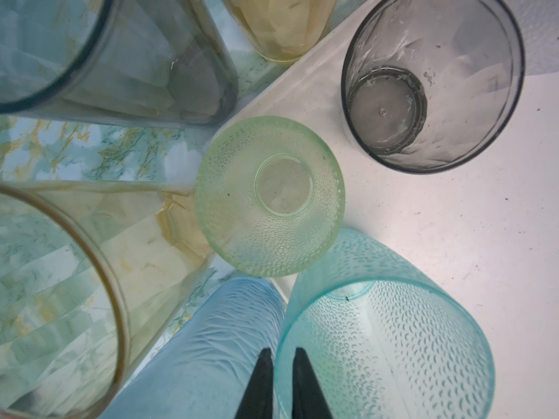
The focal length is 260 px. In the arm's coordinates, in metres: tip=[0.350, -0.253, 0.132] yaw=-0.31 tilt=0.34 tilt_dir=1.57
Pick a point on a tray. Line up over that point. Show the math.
Tray: pixel (494, 239)
Going straight down, the gripper lands at: (293, 257)
Error right in the picture ~ 0.148 m
Error up in the picture ~ 0.018 m
Picture right, in the arm's axes = (cos(yaw), sin(yaw)) = (cos(-0.31), sin(-0.31)) = (0.952, -0.305)
Picture up, in the arm's axes = (-sin(yaw), cos(yaw)) = (0.305, 0.952)
Move = error right * picture right + error up * picture up = 0.148 * (0.952, -0.305) + 0.018 * (0.305, 0.952) = (0.146, -0.028) m
Target = tip + move = (0.350, -0.253) + (0.146, -0.028) = (0.496, -0.281) m
Distance to move = sqrt(0.146**2 + (-0.028)**2) = 0.149 m
Lined up already (within 0.02 m)? 0.149 >= 0.02, so no
